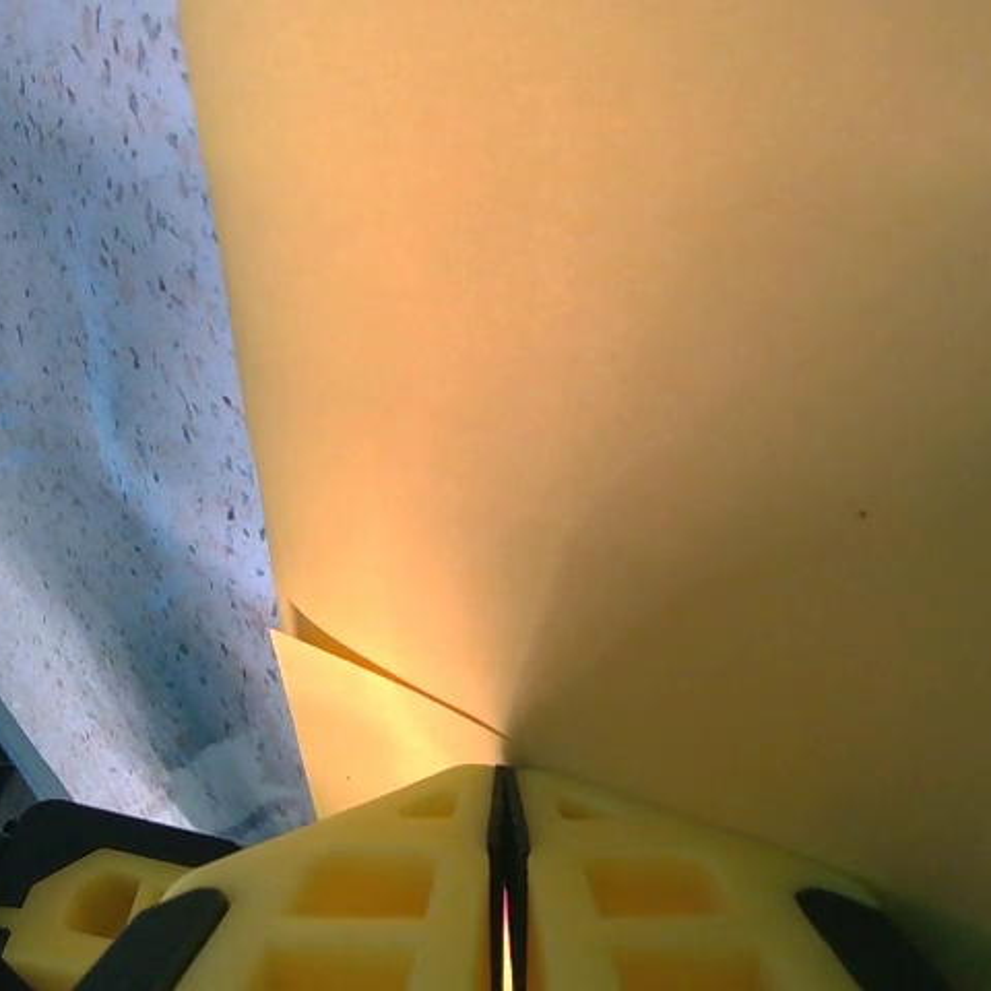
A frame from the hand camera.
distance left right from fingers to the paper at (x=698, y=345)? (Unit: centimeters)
1.4 centimeters to the right.

